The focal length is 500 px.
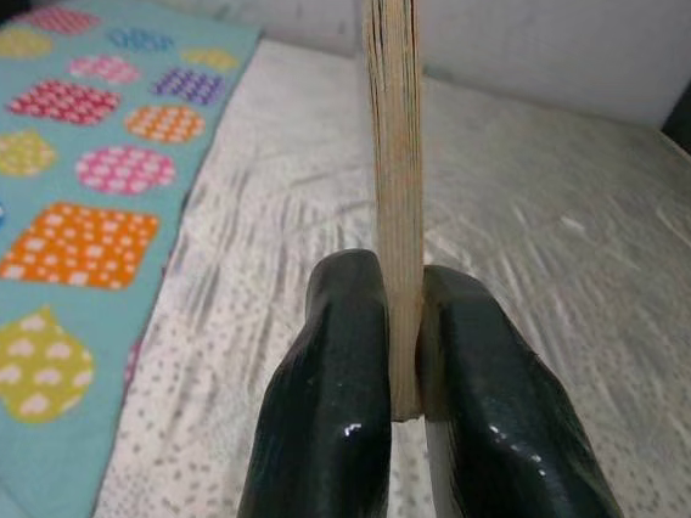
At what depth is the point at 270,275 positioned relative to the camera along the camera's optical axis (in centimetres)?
59.7

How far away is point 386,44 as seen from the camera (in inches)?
3.14

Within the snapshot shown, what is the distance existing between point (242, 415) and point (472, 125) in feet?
2.951

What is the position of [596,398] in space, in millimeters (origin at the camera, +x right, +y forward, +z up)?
(287, 554, -159)

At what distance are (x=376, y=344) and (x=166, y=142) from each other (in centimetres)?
77.7

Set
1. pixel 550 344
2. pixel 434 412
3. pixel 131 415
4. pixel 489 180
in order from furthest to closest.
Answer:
1. pixel 489 180
2. pixel 550 344
3. pixel 131 415
4. pixel 434 412

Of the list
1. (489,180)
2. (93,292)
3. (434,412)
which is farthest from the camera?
(489,180)

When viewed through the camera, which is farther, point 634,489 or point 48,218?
point 48,218

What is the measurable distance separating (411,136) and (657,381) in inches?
26.06

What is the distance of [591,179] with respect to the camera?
41.09 inches

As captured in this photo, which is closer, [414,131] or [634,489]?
[414,131]

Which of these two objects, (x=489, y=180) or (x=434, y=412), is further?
(x=489, y=180)

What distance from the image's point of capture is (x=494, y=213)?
83.2cm

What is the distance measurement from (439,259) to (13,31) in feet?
2.943

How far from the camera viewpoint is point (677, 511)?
46.4cm

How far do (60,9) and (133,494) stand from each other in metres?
1.075

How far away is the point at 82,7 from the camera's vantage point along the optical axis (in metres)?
1.091

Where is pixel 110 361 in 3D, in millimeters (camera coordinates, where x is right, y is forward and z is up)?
(-214, 463, -94)

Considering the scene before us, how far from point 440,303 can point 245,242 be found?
1.891ft

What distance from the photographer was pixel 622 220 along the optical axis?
0.921m

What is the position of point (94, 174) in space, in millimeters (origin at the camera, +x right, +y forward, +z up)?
(-335, 671, 113)

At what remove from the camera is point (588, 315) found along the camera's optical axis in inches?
26.39

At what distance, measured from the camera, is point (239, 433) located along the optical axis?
1.432 feet
